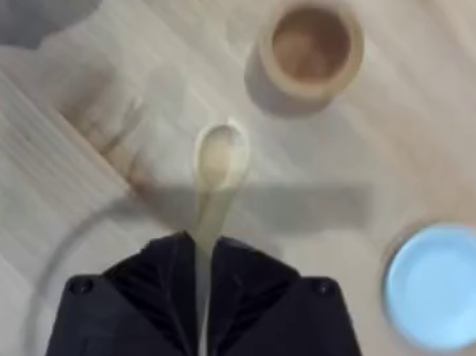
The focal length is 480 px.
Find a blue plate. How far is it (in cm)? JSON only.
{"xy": [447, 287], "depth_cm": 32.1}
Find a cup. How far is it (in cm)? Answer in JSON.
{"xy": [310, 46], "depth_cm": 29.2}
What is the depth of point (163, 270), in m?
0.16
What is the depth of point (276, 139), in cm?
32.0
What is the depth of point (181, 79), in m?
0.32
